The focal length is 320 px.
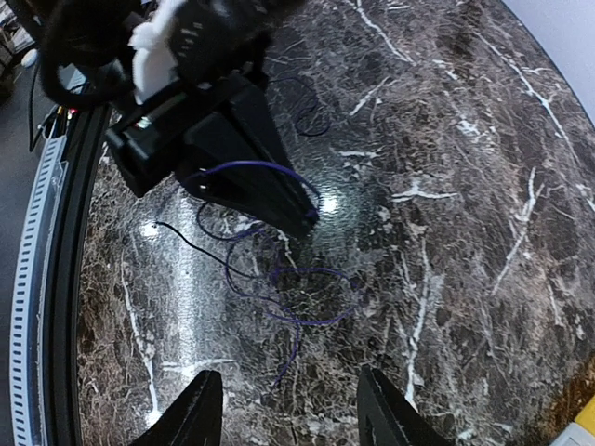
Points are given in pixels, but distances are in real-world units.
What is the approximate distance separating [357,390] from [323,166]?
0.21 meters

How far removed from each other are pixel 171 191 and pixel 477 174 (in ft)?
1.08

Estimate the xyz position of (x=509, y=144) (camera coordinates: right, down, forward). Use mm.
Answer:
(261, -94, 308)

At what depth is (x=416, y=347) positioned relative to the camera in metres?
0.25

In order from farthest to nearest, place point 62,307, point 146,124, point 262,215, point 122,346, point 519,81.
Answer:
point 519,81 > point 62,307 > point 122,346 > point 262,215 > point 146,124

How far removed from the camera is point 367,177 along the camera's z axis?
31.0cm

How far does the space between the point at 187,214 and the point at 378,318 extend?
8.28 inches

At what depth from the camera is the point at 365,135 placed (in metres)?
0.33

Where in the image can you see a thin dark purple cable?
[316, 270]

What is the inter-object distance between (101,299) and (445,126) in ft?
1.39

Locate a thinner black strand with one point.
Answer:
(186, 241)

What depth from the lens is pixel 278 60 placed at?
388mm

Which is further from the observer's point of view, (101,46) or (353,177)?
(353,177)

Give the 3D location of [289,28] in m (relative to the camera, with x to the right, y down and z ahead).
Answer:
(0.001, -0.292, 0.415)

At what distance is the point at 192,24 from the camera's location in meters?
0.08

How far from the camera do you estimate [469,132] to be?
12.53 inches

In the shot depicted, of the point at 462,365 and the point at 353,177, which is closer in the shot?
the point at 462,365

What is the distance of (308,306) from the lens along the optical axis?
270mm

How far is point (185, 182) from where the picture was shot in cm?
17.4
